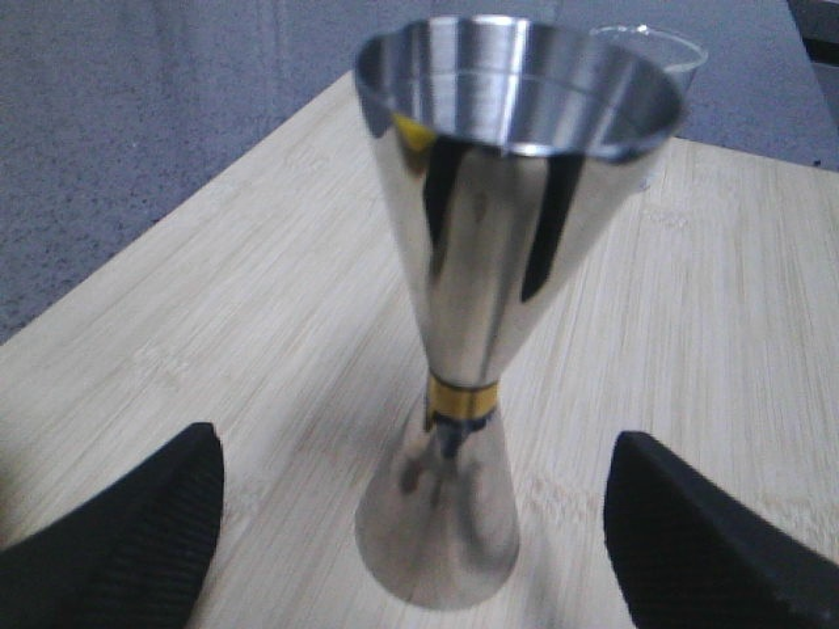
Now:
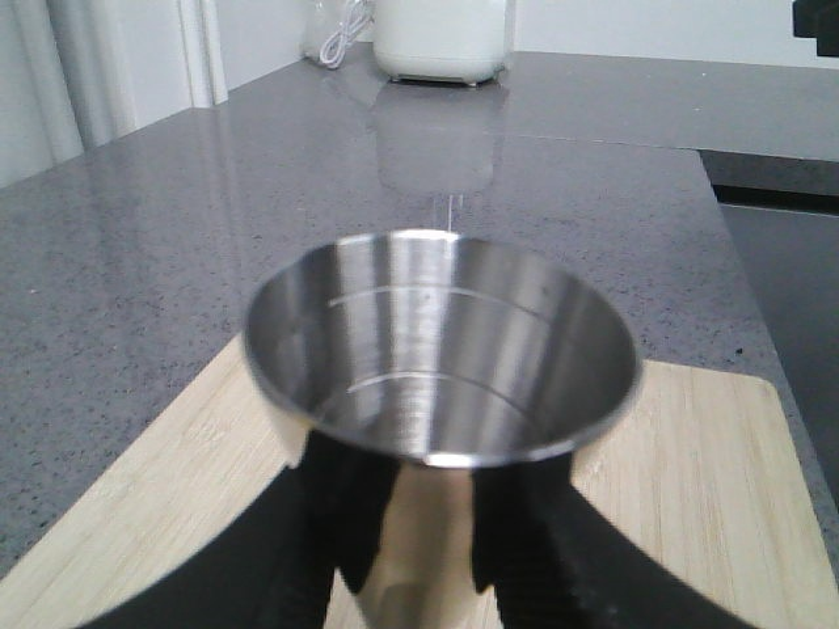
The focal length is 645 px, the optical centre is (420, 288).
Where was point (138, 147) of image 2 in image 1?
out of view
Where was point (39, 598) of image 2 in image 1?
[172, 256]
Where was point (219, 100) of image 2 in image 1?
out of view
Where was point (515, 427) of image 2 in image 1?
moved
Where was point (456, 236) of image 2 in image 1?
moved
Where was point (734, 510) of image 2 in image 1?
[813, 265]
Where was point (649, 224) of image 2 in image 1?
[731, 52]
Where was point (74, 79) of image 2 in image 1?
out of view
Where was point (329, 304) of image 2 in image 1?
moved
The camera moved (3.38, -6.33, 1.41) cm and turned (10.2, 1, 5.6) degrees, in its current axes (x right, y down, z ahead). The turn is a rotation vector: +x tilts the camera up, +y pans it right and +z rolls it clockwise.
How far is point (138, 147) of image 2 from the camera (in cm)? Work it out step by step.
Same point in image 1: out of view, so can't triangulate
Depth by eye ≈ 69.9 cm
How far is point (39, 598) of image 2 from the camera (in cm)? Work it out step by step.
Same point in image 1: (172, 256)
Lens distortion: small
With the camera's turn undone = (172, 256) rotated by (-10.2, -1, -5.6) degrees = (160, 397)
Parallax in y = 397 - 598 = -201 px
Pixels from centre = 397 - 288 = 109 px
Depth = (focal length · move down - pixels from centre · move ahead) / parallax = (645 · (-6.33) - 109 · 1.41) / (-201) = (-4082.85 - 153.69) / (-201) = -4236.54 / (-201) = 21.1 cm
